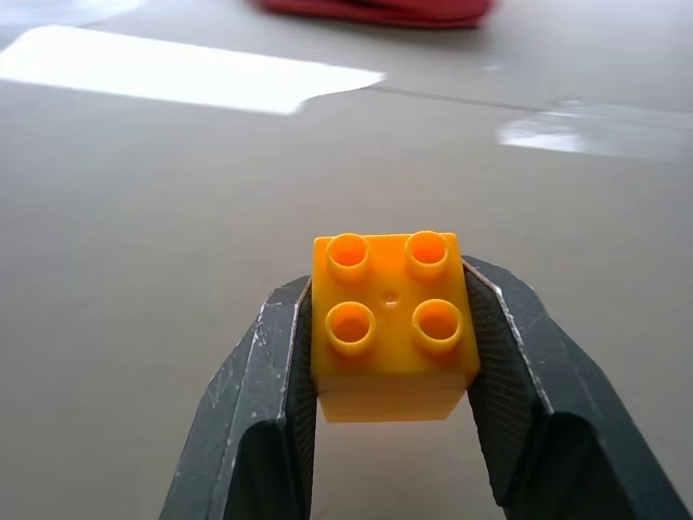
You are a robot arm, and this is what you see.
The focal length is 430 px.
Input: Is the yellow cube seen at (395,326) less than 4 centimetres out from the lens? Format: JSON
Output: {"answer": false}
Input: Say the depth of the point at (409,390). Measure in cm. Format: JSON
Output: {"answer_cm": 8.4}
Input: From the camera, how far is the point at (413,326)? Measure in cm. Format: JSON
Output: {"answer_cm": 7.8}
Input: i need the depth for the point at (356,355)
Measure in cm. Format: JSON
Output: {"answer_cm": 7.8}
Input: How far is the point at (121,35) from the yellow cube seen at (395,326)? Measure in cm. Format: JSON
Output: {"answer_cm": 29.5}
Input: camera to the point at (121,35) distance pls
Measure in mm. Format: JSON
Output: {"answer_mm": 274}
